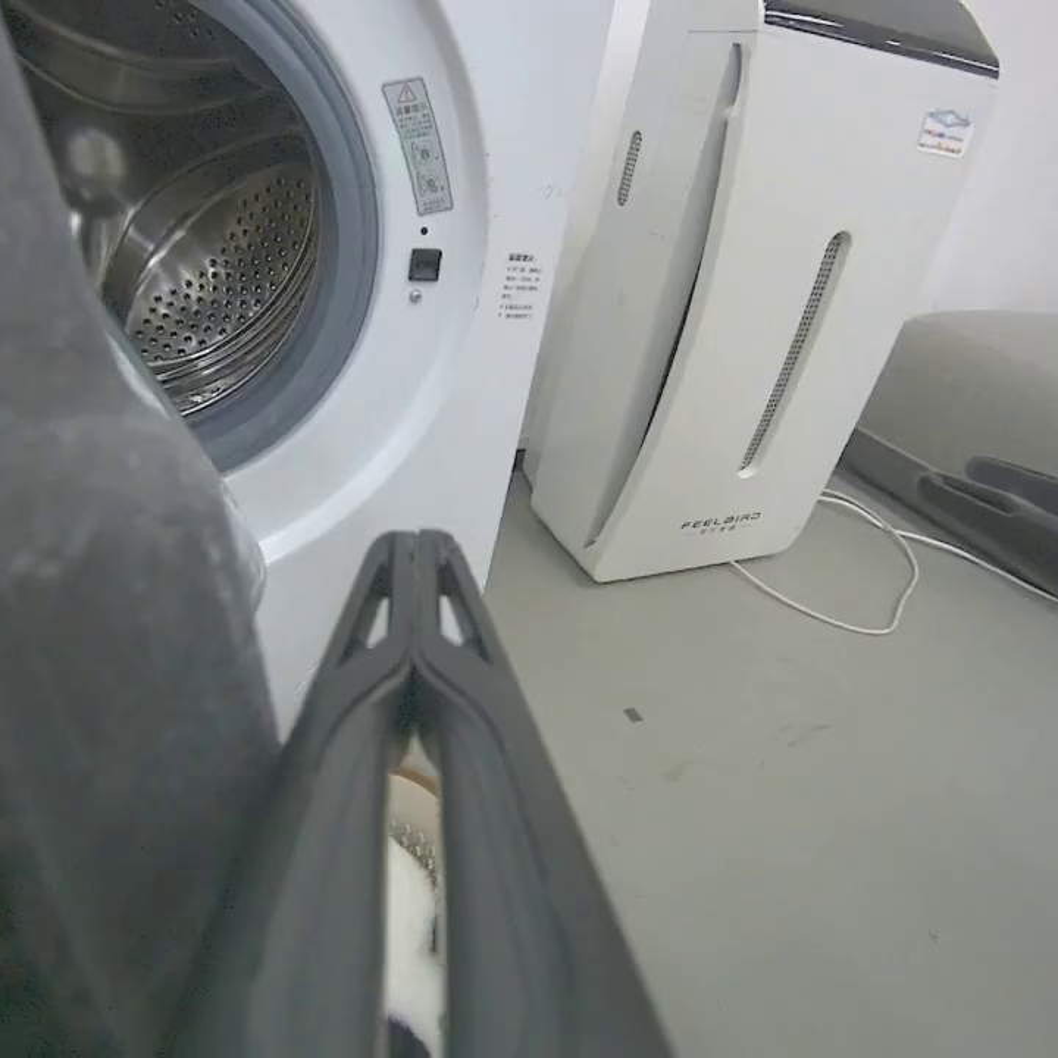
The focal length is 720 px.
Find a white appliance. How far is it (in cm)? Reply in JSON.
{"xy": [810, 105], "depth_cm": 68.4}
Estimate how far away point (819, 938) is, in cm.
61.5
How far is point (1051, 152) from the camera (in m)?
1.19
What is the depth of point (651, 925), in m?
0.61
